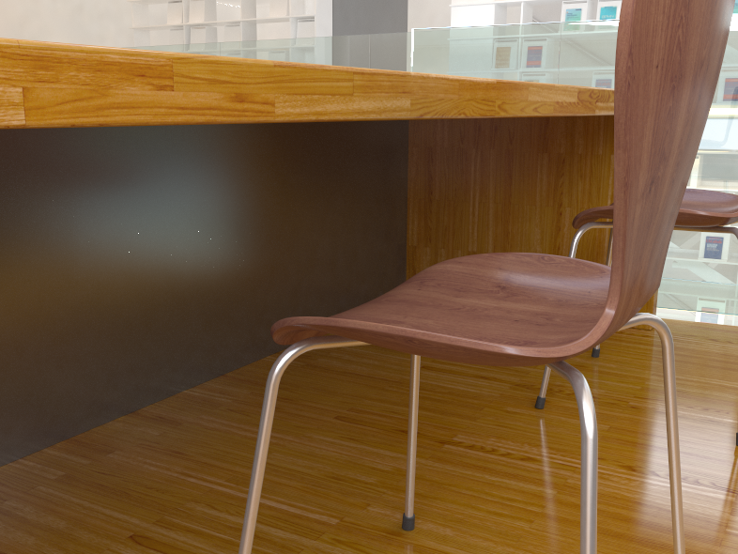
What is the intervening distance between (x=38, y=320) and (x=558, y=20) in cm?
990

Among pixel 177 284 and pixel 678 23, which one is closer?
pixel 678 23

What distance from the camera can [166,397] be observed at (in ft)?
5.46

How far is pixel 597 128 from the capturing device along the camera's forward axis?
2201 millimetres

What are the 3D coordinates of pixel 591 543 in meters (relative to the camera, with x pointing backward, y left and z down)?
(-0.62, -0.17, 0.20)

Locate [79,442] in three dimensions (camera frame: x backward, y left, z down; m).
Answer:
(-1.44, 0.51, 0.29)

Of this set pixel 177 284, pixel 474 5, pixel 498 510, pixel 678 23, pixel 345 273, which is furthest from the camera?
pixel 474 5

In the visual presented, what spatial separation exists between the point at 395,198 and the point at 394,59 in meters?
5.69

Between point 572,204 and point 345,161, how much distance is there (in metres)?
0.62

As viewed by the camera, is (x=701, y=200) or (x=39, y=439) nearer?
(x=39, y=439)

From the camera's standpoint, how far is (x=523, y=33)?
7.73 ft

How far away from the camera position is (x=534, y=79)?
2.36 metres

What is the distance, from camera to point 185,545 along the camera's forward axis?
110 centimetres

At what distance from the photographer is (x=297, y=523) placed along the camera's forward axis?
1.16 metres

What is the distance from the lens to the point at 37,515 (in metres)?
1.17

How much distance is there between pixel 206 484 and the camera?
1278 mm

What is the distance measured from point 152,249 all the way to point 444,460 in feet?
2.24

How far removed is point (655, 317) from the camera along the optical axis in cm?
86

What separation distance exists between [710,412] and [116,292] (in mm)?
1149

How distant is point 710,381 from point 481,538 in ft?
2.95

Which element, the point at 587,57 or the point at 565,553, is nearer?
the point at 565,553

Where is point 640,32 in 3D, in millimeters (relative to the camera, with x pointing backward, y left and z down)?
(-537, -171, -154)

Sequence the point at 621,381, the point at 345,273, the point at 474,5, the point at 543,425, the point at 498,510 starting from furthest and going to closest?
the point at 474,5
the point at 345,273
the point at 621,381
the point at 543,425
the point at 498,510
